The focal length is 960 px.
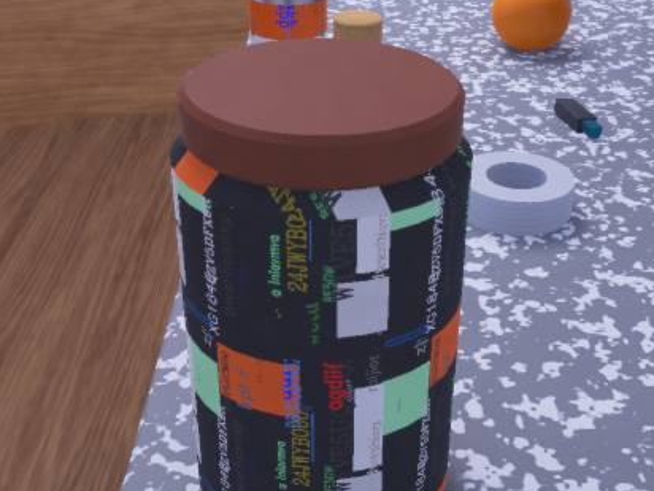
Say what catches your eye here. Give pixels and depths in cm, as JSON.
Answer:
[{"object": "plug", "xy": [577, 118], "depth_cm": 58.2}, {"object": "jar", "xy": [321, 286], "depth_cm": 24.3}]

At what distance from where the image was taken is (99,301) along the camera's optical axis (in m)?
2.112

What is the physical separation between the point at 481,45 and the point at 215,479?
1.687 feet

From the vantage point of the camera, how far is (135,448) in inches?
13.55

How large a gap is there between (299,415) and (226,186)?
0.068 m

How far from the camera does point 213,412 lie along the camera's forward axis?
0.282m

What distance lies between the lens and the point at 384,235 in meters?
0.239

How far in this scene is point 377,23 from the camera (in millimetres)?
617

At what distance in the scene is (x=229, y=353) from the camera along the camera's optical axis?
10.39 inches

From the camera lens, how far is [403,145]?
0.233 metres

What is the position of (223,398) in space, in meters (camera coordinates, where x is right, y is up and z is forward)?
(-0.030, -0.043, 0.275)

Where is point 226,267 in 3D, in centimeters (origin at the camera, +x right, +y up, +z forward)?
(-2.6, -0.6, 24.9)

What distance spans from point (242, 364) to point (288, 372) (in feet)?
0.045

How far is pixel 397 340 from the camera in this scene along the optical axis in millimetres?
258
